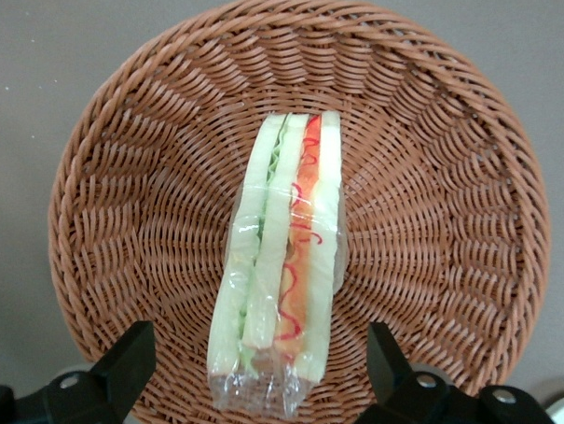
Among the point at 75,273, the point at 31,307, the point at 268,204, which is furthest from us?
the point at 31,307

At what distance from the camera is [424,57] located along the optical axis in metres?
0.182

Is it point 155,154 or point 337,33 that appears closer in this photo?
point 337,33

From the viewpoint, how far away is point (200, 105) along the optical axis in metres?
0.235

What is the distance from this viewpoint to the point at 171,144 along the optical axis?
246 mm

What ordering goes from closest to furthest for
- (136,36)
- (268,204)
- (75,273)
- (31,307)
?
(268,204)
(75,273)
(136,36)
(31,307)

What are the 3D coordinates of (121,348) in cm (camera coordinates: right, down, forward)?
(-5.5, 4.7, 12.5)

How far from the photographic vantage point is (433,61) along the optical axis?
0.183 m

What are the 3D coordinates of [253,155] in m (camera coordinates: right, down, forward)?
(-0.015, -0.030, 0.191)

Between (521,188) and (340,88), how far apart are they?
0.119 metres

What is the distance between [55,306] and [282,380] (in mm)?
231

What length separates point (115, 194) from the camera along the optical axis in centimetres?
23.8

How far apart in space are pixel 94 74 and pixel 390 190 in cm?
21.9

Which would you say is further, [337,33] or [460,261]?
[460,261]

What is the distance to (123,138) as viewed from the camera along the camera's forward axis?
0.220 metres

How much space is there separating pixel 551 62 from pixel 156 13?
0.267m

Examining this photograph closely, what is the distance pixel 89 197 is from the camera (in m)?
0.223

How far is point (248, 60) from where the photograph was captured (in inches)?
8.33

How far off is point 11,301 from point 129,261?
11.6 cm

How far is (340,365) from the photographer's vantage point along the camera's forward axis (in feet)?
0.871

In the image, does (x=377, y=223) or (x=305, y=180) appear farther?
(x=377, y=223)

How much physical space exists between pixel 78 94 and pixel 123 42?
0.049 meters

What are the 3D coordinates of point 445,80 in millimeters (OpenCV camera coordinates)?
(84, -67, 183)
